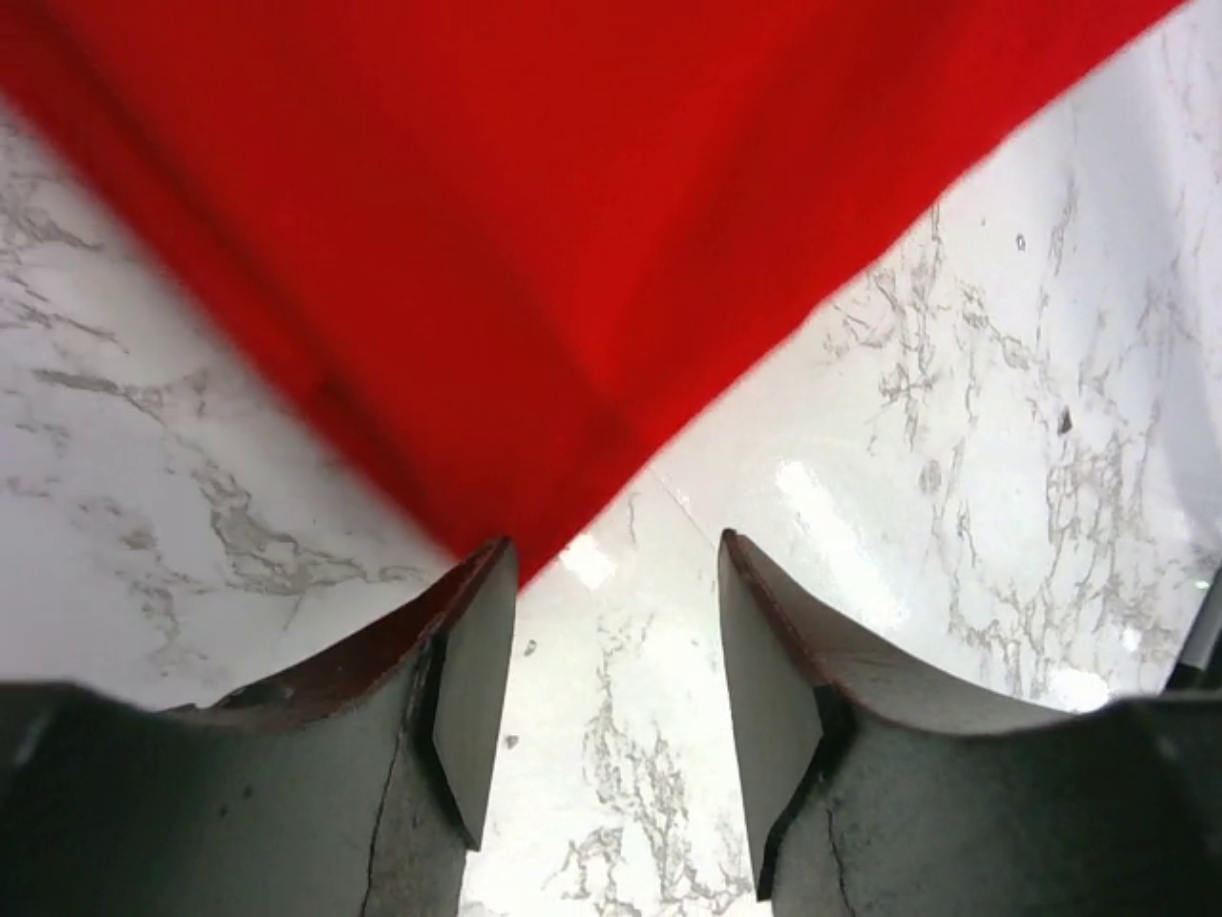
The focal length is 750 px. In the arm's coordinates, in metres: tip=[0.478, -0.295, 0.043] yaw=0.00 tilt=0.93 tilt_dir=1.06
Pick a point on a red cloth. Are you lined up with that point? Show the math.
Red cloth: at (499, 230)
Where the gripper would land, going straight down: (548, 532)
Error right in the image ≈ -0.013 m
Error up in the image ≈ 0.066 m
Image right, in the arm's axes = (cos(yaw), sin(yaw)) = (cos(0.00), sin(0.00)) = (1.000, 0.000)
Image up, in the arm's axes = (-sin(yaw), cos(yaw)) = (0.000, 1.000)
Move = error right × image right + error up × image up = -0.013 × (1.000, 0.000) + 0.066 × (0.000, 1.000) = (-0.013, 0.066) m
New position = tip + move = (0.478, -0.295) + (-0.013, 0.066) = (0.465, -0.229) m
Length of the move = √((-0.013)² + 0.066²) = 0.067 m
Lined up (within 0.02 m)? 0.067 ≥ 0.02, so no
